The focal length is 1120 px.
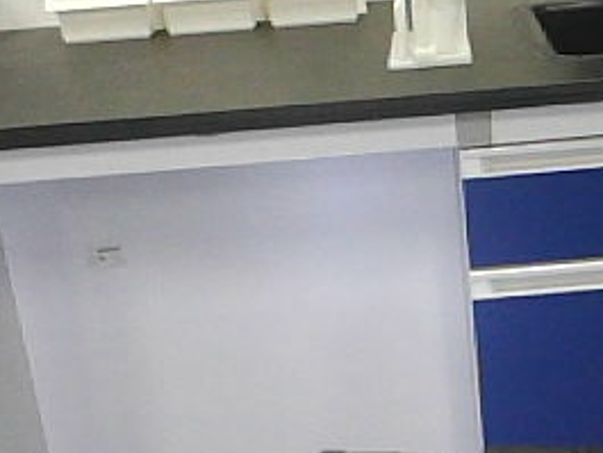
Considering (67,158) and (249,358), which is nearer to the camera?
(67,158)

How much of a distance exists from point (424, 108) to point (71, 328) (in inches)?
30.48

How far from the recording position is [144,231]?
1687 millimetres

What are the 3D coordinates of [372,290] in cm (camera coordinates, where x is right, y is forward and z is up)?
(10.4, 167.7, -9.5)

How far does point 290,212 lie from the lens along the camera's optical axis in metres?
1.654

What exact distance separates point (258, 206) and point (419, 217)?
0.769 feet

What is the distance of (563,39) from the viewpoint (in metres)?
1.677

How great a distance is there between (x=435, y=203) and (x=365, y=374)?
29.3cm

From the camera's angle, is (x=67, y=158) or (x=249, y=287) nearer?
(x=67, y=158)

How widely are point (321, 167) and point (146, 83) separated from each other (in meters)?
0.311

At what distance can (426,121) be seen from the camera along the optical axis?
1210mm

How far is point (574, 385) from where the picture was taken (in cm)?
129.7

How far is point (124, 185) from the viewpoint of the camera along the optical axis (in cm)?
166.7

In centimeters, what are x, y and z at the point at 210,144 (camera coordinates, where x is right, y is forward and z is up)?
(-9.7, 124.3, 8.9)

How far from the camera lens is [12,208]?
1698 mm

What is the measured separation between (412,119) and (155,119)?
273mm

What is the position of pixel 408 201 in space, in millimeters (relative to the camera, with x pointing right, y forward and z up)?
(154, 1628, 37)

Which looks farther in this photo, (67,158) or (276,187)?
(276,187)

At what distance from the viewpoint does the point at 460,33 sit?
1.341 m

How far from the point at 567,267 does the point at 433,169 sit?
39.5cm

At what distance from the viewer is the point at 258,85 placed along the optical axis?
1331mm
